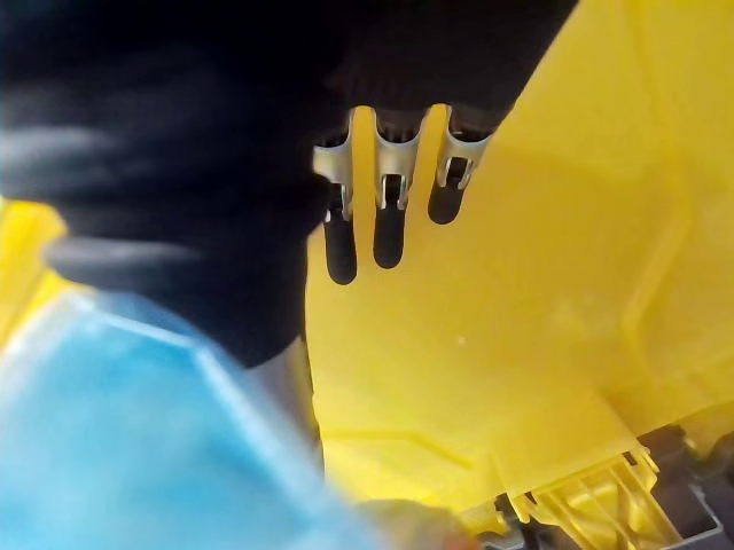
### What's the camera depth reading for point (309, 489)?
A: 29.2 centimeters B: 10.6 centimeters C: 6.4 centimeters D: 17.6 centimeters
C

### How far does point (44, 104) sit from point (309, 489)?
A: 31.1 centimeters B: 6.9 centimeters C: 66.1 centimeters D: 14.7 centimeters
B

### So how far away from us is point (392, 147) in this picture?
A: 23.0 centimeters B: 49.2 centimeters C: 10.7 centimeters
C

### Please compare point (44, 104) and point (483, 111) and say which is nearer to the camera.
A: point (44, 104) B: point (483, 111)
A

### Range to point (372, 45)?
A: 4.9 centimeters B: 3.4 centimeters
A

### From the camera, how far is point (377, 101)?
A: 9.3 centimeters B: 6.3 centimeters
B

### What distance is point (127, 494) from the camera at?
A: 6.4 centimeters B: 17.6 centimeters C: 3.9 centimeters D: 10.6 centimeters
A

